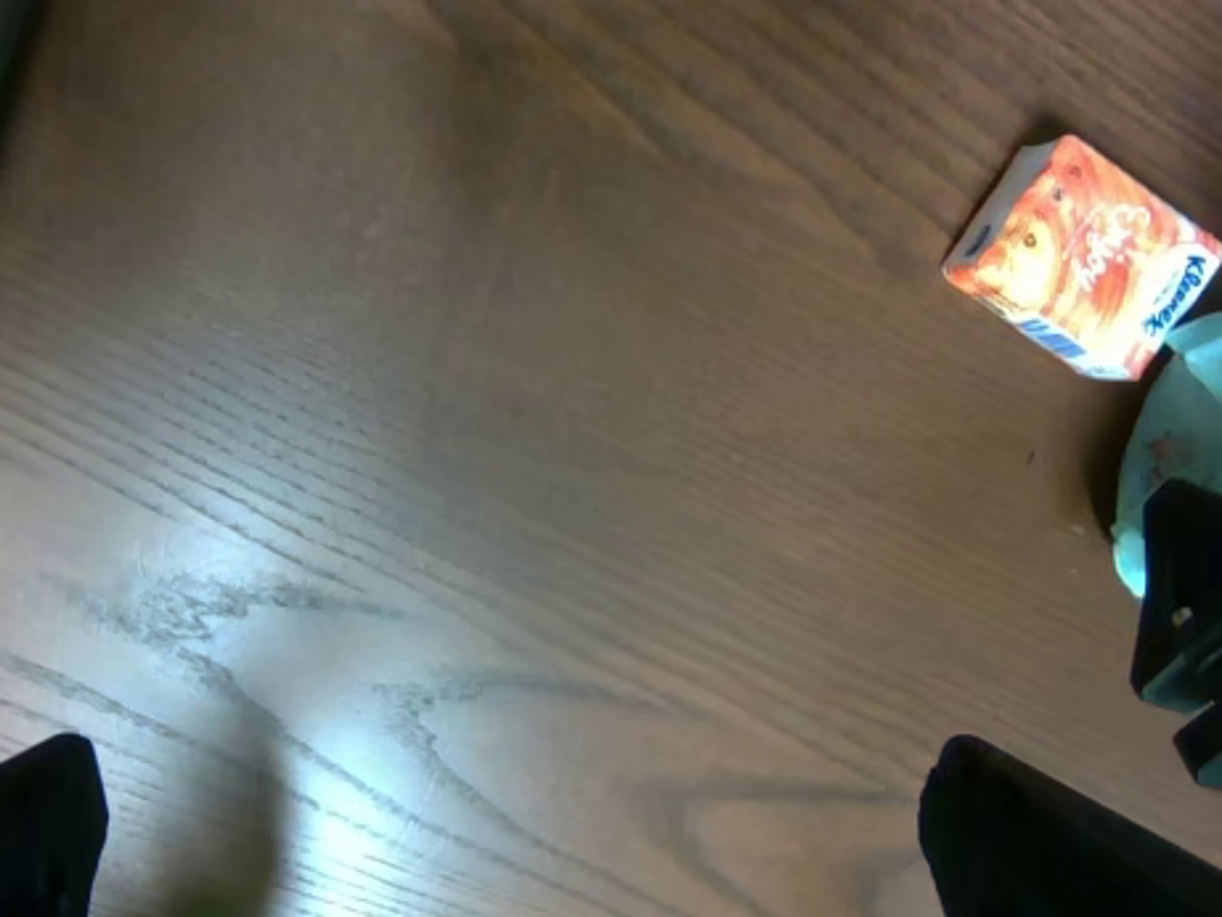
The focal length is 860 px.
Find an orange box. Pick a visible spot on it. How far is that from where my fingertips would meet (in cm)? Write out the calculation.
Where the fingertips would meet: at (501, 783), depth ~ 9.5 cm
Orange box: at (1082, 261), depth ~ 28.0 cm
Ahead = object depth - fingertip depth = 28.0 - 9.5 = 18.5 cm
Right of the fingertips ~ 18.9 cm
Down from the fingertips ~ -10.5 cm
Total distance = sqrt(ahead**2 + right**2 + down**2) = sqrt(18.5**2 + 18.9**2 + (-10.5)**2) = 28.5 cm
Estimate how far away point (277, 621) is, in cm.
30.5
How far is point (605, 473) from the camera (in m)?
0.307
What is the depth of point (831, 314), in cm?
30.4
